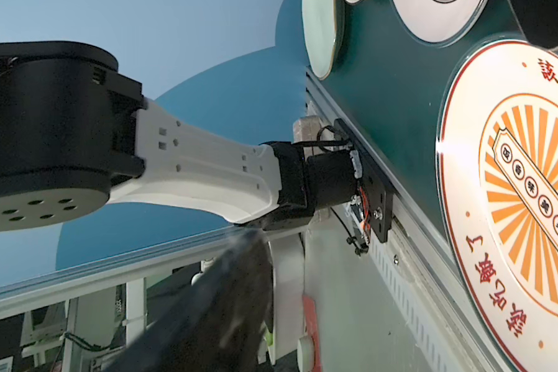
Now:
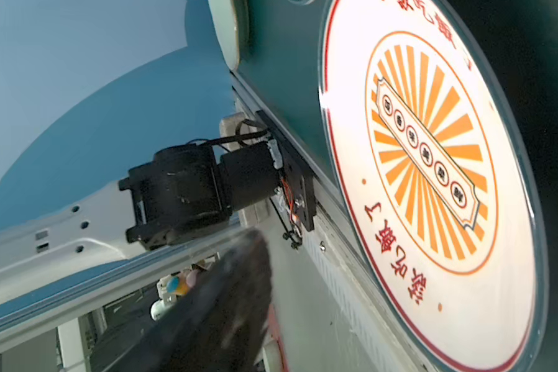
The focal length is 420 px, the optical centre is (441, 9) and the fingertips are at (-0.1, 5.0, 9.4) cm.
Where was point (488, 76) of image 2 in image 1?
out of view
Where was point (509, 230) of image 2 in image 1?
out of view
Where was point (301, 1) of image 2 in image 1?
[431, 44]
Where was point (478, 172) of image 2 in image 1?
out of view
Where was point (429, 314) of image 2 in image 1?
[528, 348]
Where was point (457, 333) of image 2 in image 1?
out of view
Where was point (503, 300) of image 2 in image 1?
out of view
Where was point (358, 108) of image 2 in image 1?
[472, 149]
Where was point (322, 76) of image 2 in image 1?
[442, 115]
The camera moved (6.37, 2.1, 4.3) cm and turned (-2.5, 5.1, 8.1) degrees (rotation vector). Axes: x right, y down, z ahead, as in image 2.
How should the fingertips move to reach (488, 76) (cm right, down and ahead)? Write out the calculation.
Match in image 1: out of view, so can't triangulate
Estimated depth ≈ 14.8 cm
Right of the camera ≈ 1.7 cm
Down from the camera ≈ 2.2 cm
From the fingertips = (right, down, depth) − fingertips = (1.7, 2.2, 14.8) − (-0.1, 5.0, 9.4) = (1.8, -2.8, 5.4) cm
Between the fingers? no
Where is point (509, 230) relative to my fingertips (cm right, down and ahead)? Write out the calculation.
Match in image 1: out of view, so can't triangulate
Estimated depth ≈ 18.0 cm
Right of the camera ≈ 2.9 cm
Down from the camera ≈ 8.9 cm
From the fingertips = (right, down, depth) − fingertips = (2.9, 8.9, 18.0) − (-0.1, 5.0, 9.4) = (3.0, 3.9, 8.6) cm
Between the fingers? no
